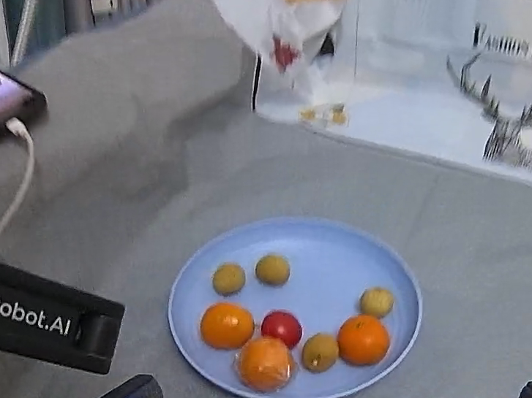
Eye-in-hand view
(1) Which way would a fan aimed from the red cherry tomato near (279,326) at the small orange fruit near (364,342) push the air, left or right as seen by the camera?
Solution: Right
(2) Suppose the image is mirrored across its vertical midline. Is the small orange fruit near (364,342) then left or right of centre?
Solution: Left
